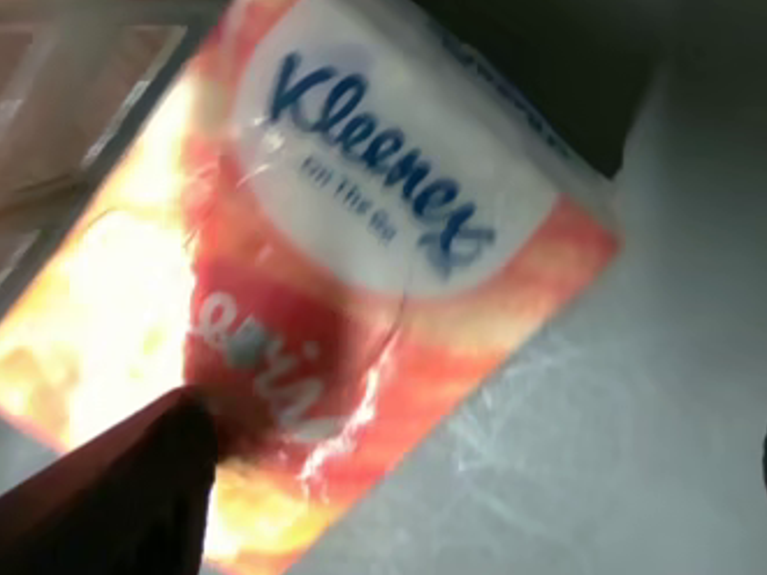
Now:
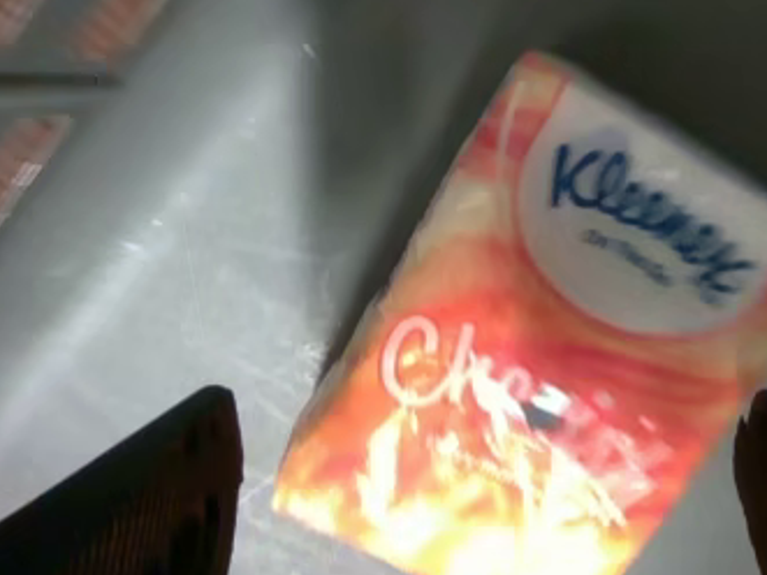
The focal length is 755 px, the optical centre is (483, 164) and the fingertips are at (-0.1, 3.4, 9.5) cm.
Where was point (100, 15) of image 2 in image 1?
out of view
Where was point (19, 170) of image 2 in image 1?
[133, 86]
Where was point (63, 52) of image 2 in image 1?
out of view
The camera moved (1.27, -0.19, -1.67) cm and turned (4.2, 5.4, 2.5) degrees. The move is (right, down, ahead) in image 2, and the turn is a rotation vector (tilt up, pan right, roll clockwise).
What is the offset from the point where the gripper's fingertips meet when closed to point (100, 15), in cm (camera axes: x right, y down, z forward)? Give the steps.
Match in image 1: out of view, so can't triangulate
Depth ≈ 9.8 cm
Right of the camera = (x − centre x) × depth / focal length = (100 − 483) × 9.8 / 755 = -5.0 cm
Down from the camera = (y − centre y) × depth / focal length = (15 − 164) × 9.8 / 755 = -1.9 cm
Offset = (right, down, depth) − fingertips = (-5.0, -1.9, 9.8) − (-0.1, 3.4, 9.5) = (-4.9, -5.3, 0.3) cm
Would closing now pinch that exact spot? no
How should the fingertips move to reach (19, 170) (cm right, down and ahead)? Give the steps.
Match in image 1: (133, 86)
Lens distortion: small, but the point shifts too little to triangulate reliably
Depth ≈ 10.9 cm
Right of the camera = (x − centre x) × depth / focal length = (19 − 483) × 10.9 / 755 = -6.7 cm
Down from the camera = (y − centre y) × depth / focal length = (170 − 164) × 10.9 / 755 = 0.1 cm
Offset = (right, down, depth) − fingertips = (-6.7, 0.1, 10.9) − (-0.1, 3.4, 9.5) = (-6.6, -3.3, 1.4) cm
Would closing now pinch that exact spot? no
